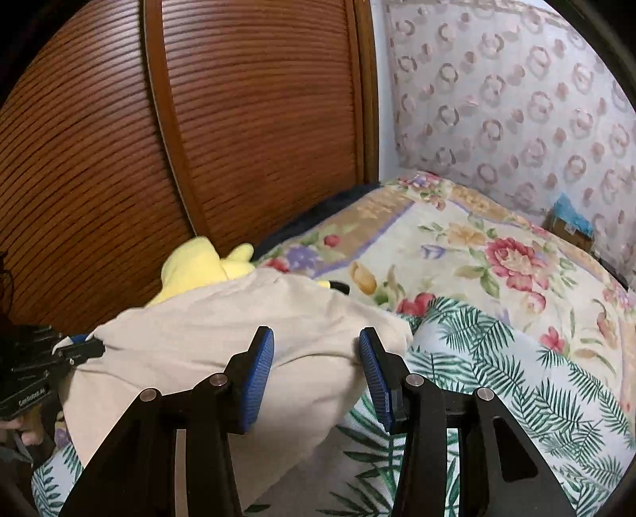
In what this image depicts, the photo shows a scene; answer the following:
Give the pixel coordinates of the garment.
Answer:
(222, 342)

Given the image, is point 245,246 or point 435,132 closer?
point 245,246

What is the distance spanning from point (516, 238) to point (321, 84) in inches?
34.22

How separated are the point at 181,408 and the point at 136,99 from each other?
627 millimetres

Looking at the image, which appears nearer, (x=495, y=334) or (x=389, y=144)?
(x=495, y=334)

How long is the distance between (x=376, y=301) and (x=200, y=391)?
493 millimetres

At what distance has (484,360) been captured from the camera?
29.4 centimetres

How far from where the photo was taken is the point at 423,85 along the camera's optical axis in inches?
49.00

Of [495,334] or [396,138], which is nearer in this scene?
[495,334]

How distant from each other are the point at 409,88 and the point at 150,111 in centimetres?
168.1

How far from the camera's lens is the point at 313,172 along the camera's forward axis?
805mm

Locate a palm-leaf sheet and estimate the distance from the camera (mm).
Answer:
(497, 378), 264 mm

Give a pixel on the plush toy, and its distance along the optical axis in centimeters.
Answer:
(198, 262), 35.5 centimeters

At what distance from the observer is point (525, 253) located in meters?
0.626

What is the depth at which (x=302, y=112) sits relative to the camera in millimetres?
658

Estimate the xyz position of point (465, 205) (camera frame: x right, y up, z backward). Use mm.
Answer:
(592, 267, -849)

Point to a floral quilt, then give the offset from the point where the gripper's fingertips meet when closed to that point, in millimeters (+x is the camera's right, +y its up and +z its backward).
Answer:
(477, 246), offset (501, 115, -538)

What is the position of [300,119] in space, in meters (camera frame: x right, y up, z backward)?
(-0.052, 0.470, -0.665)

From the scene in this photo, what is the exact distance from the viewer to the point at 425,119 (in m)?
1.405

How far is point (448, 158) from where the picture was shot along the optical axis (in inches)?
57.59

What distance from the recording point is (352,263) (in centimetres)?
58.8
